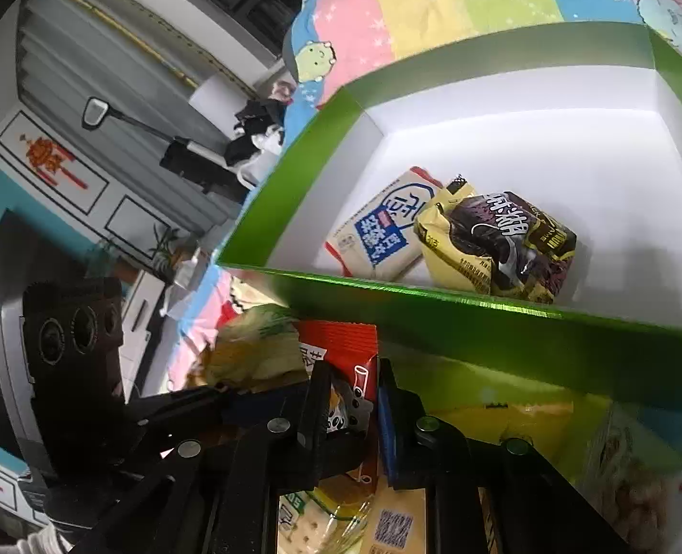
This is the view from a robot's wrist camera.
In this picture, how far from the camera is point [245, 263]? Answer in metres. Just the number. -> 0.194
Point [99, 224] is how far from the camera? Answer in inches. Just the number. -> 63.0
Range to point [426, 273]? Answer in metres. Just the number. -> 0.155
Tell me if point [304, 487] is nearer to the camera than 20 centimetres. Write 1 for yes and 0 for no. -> 1
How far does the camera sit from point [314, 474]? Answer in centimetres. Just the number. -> 6.4
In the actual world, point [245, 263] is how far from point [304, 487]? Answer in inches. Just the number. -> 6.1
